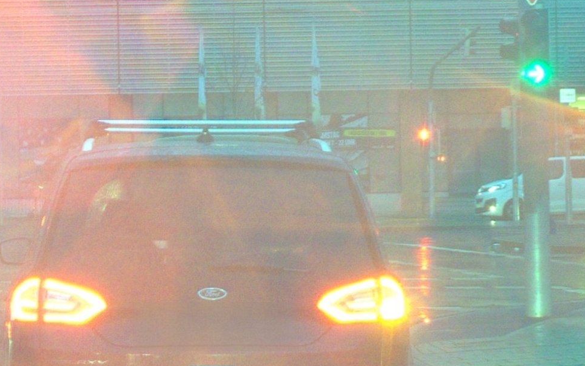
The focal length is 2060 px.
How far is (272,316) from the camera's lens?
8.26m

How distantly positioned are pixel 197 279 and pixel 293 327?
1.41ft

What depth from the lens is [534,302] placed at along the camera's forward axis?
27.2 ft

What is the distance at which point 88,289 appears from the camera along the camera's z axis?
8280 millimetres

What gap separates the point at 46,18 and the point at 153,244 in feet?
224

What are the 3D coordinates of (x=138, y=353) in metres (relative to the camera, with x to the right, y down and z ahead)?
(-0.61, 0.67, 8.20)

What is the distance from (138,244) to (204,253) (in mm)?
265

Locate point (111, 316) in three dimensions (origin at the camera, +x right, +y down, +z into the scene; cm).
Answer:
(-73, 53, 826)

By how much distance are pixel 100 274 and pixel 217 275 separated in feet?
1.54

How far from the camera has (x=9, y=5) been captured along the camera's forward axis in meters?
75.8

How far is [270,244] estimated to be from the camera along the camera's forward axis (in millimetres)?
8329

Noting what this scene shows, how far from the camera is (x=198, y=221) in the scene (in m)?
8.23

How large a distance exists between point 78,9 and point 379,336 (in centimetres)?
6831

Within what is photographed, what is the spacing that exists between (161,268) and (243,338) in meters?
0.43

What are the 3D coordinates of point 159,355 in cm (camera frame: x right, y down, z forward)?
(-52, 67, 810)

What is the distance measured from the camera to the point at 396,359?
834 centimetres

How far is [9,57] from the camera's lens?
2984 inches

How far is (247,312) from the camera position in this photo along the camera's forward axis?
8212 mm
